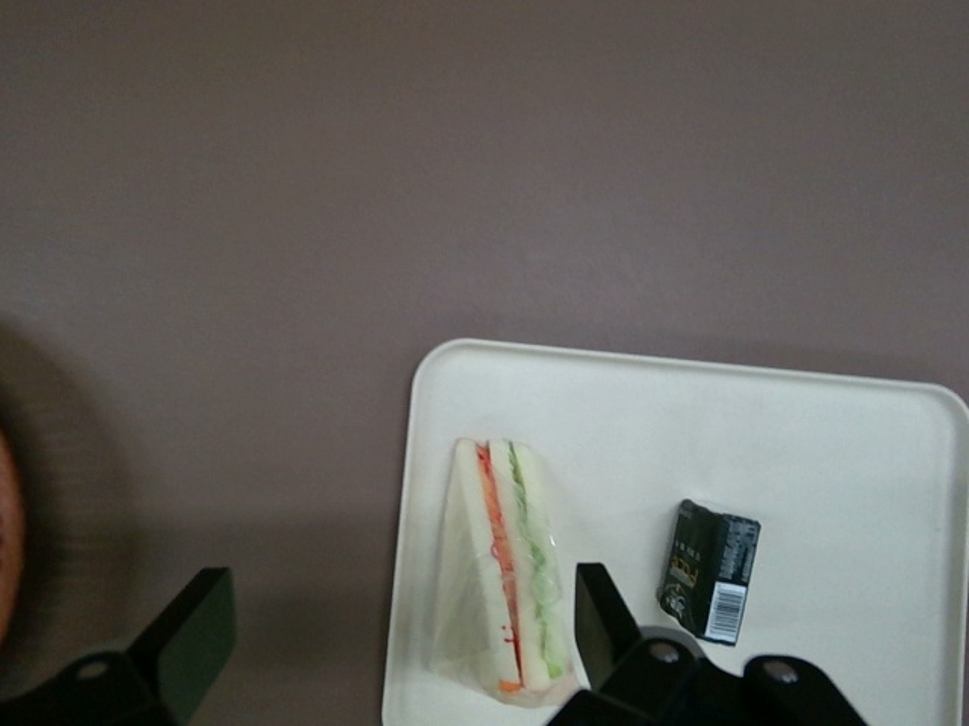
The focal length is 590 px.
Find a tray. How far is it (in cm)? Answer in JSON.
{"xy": [850, 468], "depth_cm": 39.5}
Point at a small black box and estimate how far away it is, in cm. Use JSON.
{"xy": [707, 567], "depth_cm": 33.7}
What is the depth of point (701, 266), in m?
0.393
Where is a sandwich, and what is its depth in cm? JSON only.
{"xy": [500, 631], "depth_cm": 27.8}
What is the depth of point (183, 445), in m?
0.362
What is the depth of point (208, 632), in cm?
12.7
